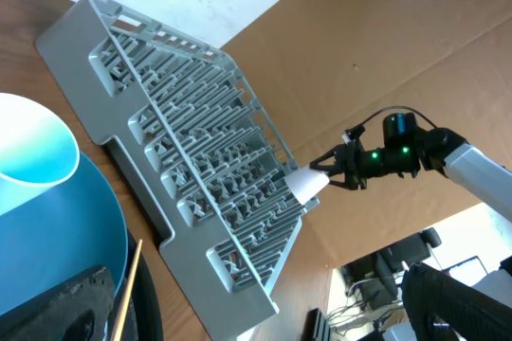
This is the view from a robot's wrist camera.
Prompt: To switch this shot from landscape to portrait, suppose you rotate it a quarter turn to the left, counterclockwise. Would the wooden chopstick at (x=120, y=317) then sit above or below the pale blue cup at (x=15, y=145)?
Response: above

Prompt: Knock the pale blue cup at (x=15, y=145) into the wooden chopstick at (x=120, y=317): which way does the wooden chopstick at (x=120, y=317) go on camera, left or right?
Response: right

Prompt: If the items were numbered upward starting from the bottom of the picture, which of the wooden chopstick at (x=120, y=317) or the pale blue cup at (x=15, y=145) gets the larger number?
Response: the pale blue cup

